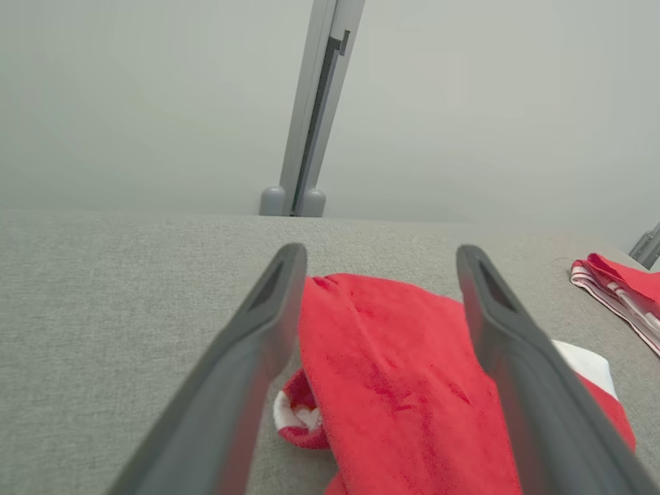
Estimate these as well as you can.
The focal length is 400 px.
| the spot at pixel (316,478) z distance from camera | 20cm |
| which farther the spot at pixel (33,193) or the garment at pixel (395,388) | The spot at pixel (33,193) |
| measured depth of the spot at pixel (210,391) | 7cm |
